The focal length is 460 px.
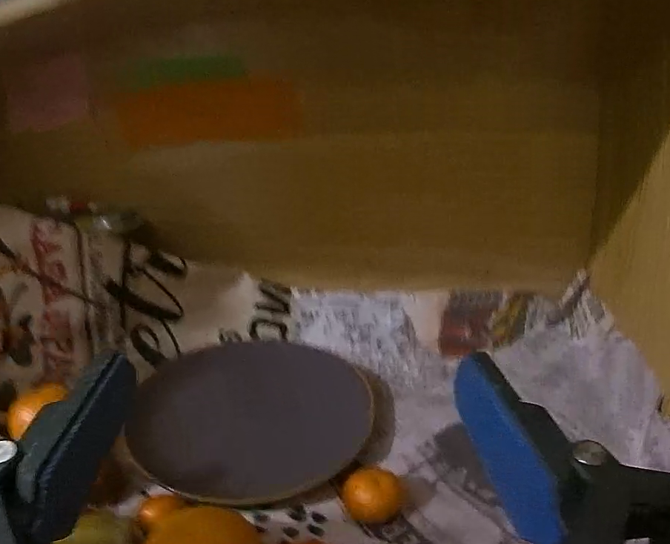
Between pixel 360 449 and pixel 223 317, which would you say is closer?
pixel 360 449

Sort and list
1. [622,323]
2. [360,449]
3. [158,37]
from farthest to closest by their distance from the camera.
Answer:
[158,37] → [622,323] → [360,449]

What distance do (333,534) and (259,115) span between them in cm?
37.9

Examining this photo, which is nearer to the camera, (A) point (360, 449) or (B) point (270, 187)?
(A) point (360, 449)

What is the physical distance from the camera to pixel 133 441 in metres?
0.298

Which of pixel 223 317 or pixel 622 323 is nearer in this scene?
pixel 622 323

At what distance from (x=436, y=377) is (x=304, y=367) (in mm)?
121

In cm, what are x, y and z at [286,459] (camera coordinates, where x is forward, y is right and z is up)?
(30.4, -3.2, -13.3)

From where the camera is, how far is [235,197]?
475 mm

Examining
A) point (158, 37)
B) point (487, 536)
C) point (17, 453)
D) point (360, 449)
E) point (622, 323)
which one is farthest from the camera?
point (158, 37)

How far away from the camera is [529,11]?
1.187 ft

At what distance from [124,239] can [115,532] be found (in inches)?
13.08

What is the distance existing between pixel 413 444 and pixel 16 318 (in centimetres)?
41.2

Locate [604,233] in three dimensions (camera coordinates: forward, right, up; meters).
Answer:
(0.404, 0.273, 0.033)

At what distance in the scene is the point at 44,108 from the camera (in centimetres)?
44.9

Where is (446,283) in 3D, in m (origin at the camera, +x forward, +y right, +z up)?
(0.487, 0.121, -0.013)

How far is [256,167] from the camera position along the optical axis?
0.459 m

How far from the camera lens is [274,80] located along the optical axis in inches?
16.57

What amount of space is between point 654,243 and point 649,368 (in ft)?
0.330

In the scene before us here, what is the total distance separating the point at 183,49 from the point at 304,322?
0.319 metres

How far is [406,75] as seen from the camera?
0.407m

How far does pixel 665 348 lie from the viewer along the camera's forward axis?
0.284 metres

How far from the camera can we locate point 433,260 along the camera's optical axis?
1.571 ft
